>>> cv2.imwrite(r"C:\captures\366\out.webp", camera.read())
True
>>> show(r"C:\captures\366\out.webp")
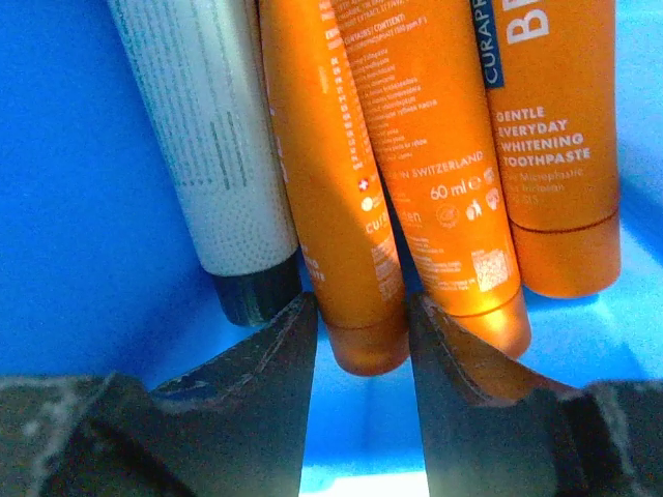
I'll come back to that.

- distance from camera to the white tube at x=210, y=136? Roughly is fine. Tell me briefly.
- About 12 cm from the camera.
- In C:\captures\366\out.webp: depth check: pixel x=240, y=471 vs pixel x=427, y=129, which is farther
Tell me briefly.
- Pixel x=427, y=129 is the more distant one.
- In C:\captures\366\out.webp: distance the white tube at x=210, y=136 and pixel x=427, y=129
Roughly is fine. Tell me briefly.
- Estimated: 6 cm.
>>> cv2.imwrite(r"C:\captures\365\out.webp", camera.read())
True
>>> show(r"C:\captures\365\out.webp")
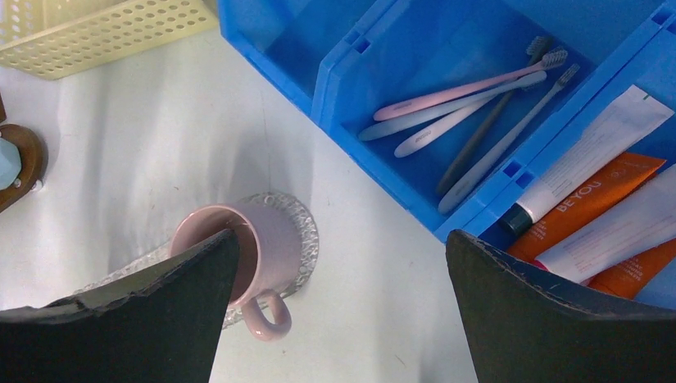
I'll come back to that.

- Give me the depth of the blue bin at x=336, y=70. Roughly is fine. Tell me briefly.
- 27 cm.
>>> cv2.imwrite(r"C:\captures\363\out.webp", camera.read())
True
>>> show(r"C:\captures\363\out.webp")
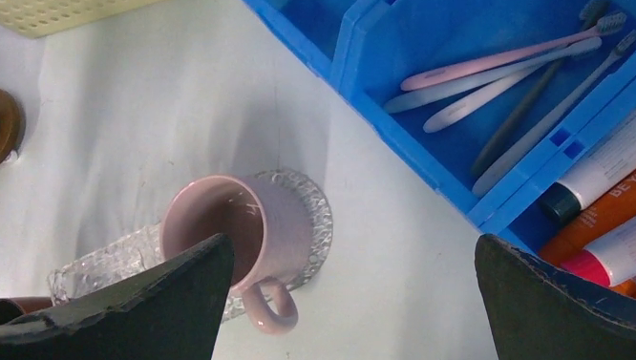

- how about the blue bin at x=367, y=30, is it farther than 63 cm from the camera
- no
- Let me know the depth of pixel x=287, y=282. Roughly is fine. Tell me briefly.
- Looks like 36 cm.
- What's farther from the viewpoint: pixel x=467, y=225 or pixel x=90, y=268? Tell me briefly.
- Pixel x=90, y=268 is more distant.
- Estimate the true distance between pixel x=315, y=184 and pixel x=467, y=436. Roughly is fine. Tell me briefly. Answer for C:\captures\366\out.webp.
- Looks like 7 cm.
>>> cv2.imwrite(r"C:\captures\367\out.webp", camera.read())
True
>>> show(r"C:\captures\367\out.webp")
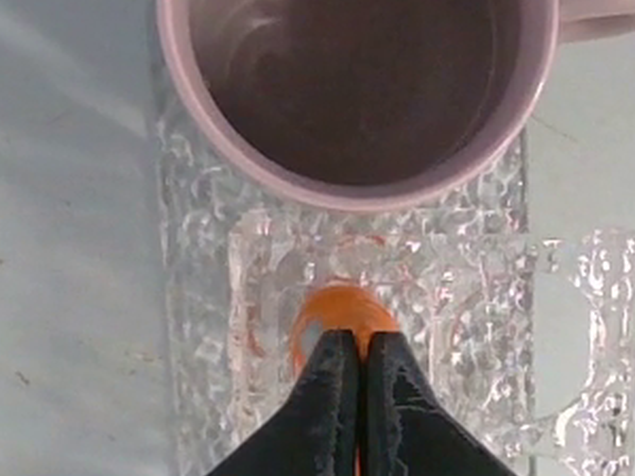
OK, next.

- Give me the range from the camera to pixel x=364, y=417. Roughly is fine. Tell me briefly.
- Depth: 11 cm.
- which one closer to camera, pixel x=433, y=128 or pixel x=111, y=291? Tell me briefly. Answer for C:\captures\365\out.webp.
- Pretty sure it's pixel x=111, y=291.
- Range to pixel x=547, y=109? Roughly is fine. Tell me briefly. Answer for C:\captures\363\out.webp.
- That's 33 cm.
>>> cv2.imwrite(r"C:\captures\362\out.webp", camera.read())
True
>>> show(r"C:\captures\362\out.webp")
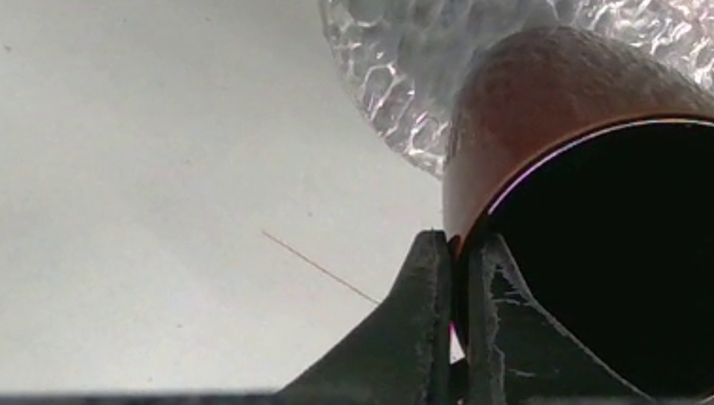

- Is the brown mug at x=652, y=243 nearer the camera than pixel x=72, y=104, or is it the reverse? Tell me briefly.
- The brown mug at x=652, y=243 sits closer.
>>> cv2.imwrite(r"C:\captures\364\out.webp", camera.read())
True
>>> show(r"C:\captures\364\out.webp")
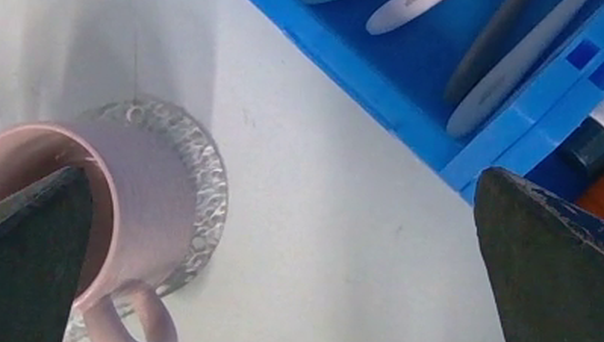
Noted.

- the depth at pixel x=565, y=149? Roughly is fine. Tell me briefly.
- It's about 31 cm away.
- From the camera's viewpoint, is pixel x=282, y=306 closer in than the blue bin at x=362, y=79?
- no
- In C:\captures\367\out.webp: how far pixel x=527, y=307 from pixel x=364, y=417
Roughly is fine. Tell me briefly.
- Best guess: 20 cm.
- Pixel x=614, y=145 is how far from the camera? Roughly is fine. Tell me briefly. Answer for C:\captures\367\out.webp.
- Approximately 29 cm.
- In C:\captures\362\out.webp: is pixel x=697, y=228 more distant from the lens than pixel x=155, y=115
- no
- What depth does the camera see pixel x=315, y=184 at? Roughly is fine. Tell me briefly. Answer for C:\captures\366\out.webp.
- Pixel x=315, y=184 sits about 12 cm away.
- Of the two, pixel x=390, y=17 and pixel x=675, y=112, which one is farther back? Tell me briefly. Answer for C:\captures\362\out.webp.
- Pixel x=390, y=17 is further.
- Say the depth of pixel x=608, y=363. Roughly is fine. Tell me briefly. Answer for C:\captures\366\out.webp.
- It's roughly 13 cm from the lens.
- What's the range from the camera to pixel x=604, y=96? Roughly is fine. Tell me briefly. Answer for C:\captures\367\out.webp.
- Roughly 29 cm.
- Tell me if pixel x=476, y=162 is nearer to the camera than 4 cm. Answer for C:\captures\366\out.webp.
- no
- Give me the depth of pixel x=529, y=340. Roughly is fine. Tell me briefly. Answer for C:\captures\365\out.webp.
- Maybe 8 cm.
